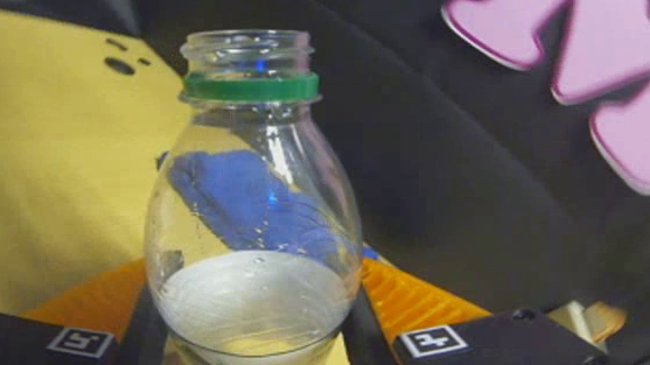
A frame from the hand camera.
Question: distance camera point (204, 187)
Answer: approx. 3.4 inches

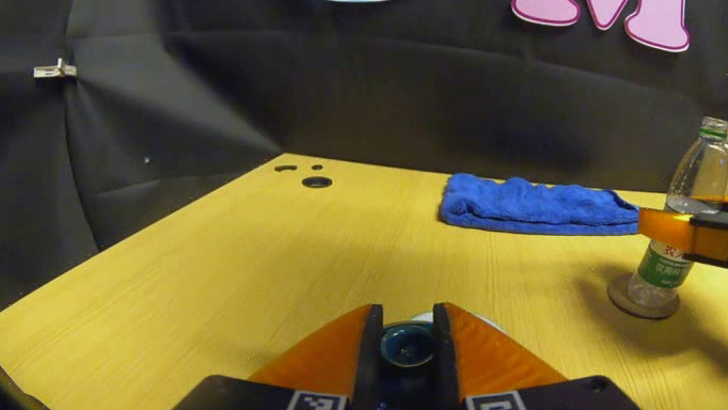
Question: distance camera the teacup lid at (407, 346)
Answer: approx. 5.0 inches

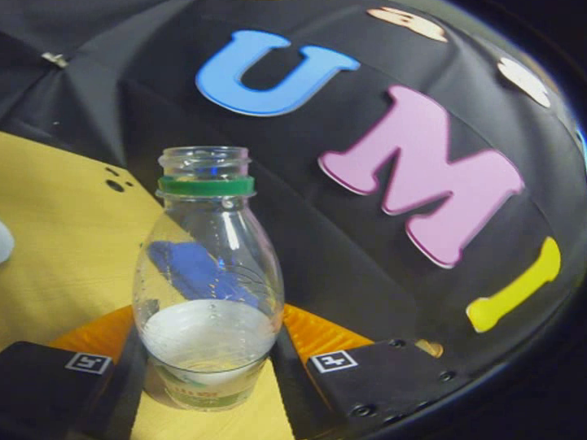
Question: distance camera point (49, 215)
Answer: approx. 8.0 inches

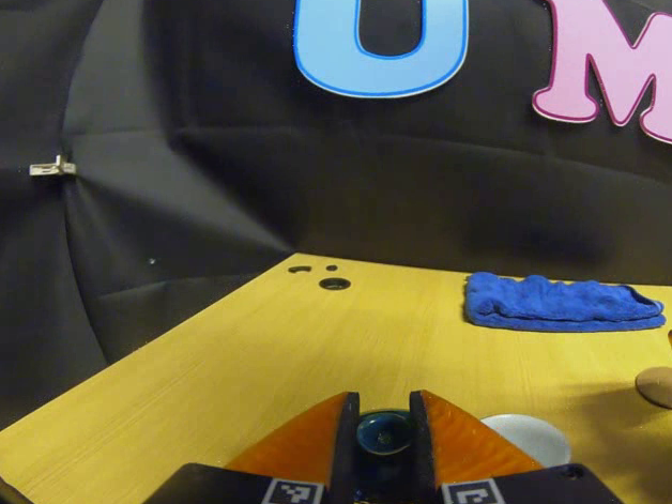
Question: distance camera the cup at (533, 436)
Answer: approx. 7.6 inches

